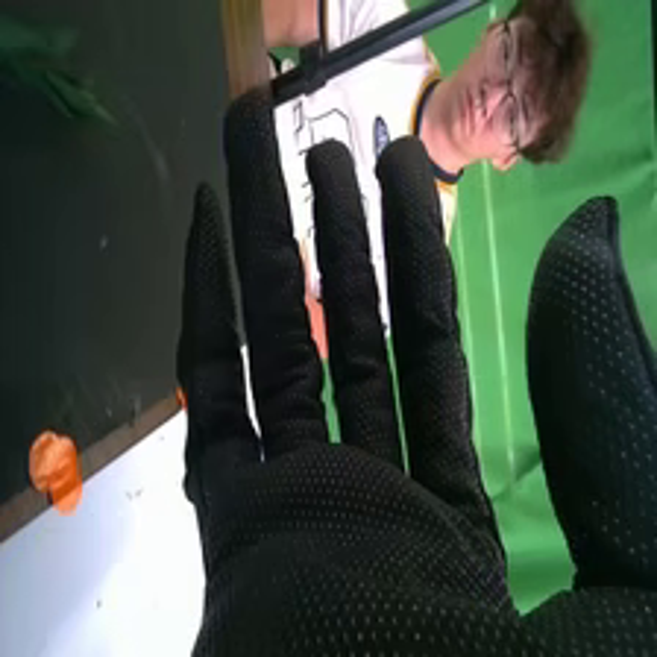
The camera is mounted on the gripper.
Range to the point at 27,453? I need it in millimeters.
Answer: 123
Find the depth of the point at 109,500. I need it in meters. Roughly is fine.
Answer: 0.15
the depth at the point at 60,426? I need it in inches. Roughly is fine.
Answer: 5
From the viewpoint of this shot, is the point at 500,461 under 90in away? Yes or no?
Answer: Yes.
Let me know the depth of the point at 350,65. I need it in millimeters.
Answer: 432
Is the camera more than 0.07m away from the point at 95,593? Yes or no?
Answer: Yes.
